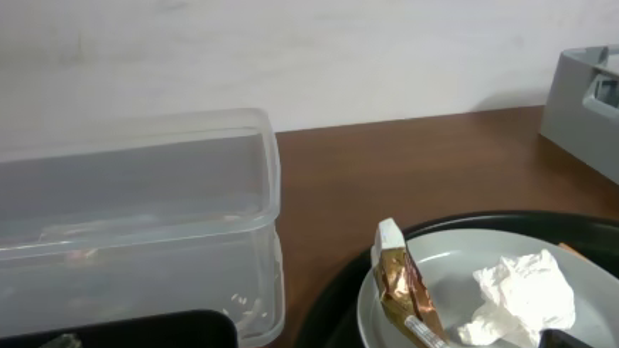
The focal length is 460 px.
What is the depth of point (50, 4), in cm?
52.0
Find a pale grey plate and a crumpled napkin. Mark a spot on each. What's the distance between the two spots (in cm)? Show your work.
Pale grey plate: at (618, 321), depth ≈ 30.6 cm
Crumpled napkin: at (516, 297), depth ≈ 29.2 cm
Gap in the image plane ≈ 7.8 cm
Depth gap = 30.6 − 29.2 = 1.4 cm
Distance = √(gap in the image plane² + depth gap²) = √(7.8² + 1.4²) = 7.9 cm
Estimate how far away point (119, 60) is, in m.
0.56
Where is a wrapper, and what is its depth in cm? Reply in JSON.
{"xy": [419, 320], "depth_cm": 28.8}
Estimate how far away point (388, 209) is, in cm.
46.2
